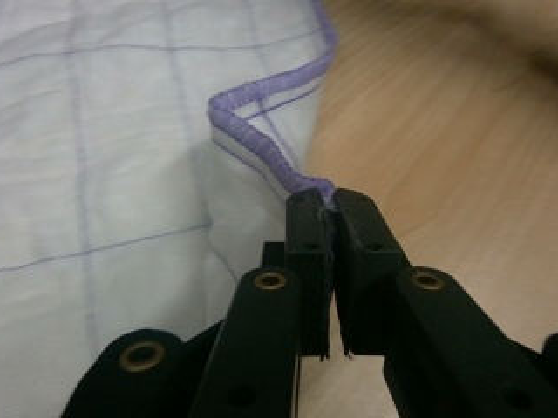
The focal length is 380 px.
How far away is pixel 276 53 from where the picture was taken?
0.207m

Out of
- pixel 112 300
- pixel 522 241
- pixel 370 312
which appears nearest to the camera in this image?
pixel 370 312

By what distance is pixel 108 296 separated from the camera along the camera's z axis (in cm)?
13.6

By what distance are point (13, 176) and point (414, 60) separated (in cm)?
20.9

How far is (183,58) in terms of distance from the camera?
0.197 m

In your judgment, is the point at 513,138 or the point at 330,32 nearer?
the point at 513,138

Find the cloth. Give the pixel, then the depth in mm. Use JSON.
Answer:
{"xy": [79, 157], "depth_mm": 163}

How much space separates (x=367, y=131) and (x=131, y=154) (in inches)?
4.33

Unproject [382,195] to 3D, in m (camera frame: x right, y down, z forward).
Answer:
(0.047, -0.006, 0.168)

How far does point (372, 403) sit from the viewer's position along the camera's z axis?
0.415 ft

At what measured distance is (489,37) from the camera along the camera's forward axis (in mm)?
235

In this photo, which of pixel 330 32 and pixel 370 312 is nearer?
pixel 370 312

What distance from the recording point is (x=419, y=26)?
23.3cm

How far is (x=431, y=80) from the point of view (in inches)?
8.25

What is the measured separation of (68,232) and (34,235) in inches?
0.48

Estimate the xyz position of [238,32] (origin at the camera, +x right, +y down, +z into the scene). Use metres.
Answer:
(-0.023, -0.099, 0.212)

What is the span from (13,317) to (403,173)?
0.538ft

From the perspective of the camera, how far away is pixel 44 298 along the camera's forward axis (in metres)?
0.134
